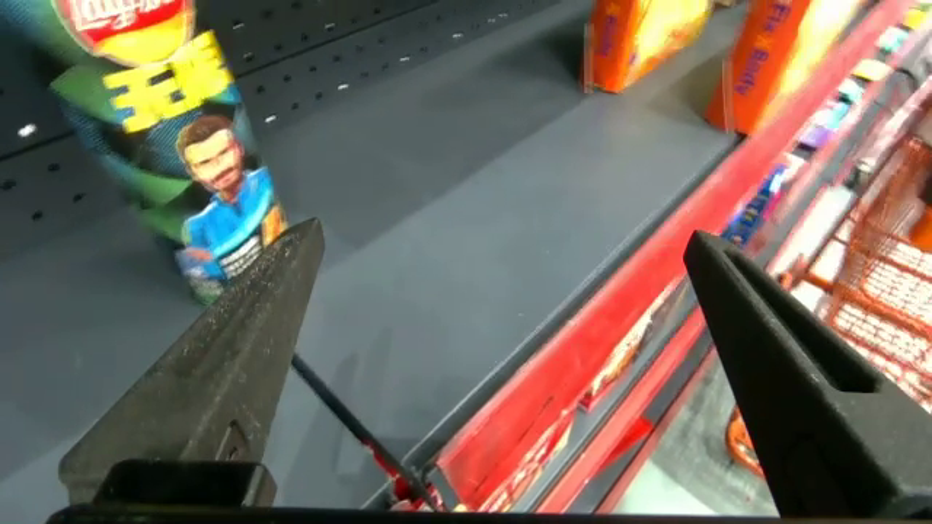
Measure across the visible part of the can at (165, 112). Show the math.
Actual size: about 6.5 cm
Edges: (96, 157), (228, 72)
Apparent size = sqrt((228 - 96)^2 + (157 - 72)^2) = 157 px
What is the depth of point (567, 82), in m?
0.44
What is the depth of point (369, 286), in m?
0.29
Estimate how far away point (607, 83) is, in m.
0.42
